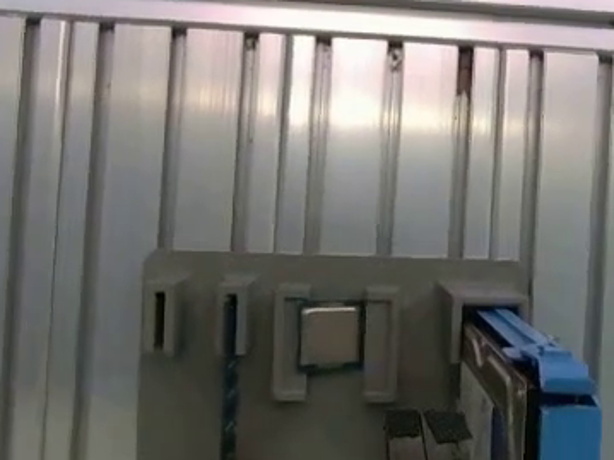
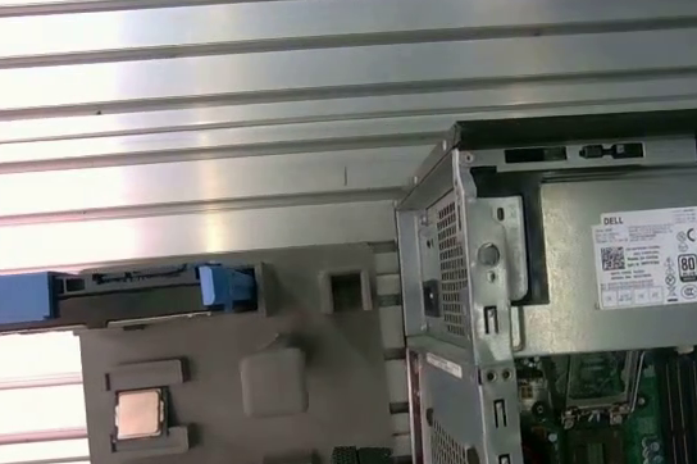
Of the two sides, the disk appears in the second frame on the left.
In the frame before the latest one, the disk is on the right.
